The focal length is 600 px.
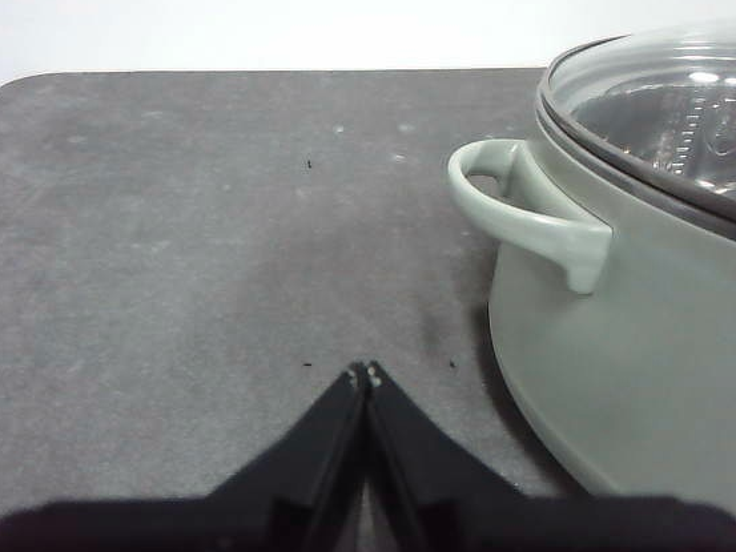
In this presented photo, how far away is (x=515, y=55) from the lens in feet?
2.518

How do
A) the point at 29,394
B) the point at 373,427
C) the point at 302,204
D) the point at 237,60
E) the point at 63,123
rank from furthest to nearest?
the point at 237,60 → the point at 63,123 → the point at 302,204 → the point at 29,394 → the point at 373,427

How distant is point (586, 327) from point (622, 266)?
0.028 m

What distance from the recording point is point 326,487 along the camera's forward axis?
0.083m

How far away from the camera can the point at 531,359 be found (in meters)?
0.239

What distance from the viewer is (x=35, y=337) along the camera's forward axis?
327 millimetres

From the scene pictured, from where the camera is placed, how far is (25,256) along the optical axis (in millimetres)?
393

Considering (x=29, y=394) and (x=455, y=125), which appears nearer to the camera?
(x=29, y=394)

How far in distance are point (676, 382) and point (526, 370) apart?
0.072 m

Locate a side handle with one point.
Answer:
(526, 206)

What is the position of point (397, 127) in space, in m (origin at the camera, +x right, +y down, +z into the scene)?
(0.029, -0.147, 0.591)

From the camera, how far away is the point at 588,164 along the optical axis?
191 millimetres

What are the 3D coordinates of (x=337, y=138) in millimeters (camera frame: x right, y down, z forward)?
(-29, -129, 564)

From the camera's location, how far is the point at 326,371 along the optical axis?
30.7cm

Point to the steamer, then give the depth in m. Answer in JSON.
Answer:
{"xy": [647, 338], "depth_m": 0.182}

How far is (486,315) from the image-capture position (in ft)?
1.133

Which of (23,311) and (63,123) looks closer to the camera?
(23,311)

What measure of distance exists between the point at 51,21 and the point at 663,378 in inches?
29.99

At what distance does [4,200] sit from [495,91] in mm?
502
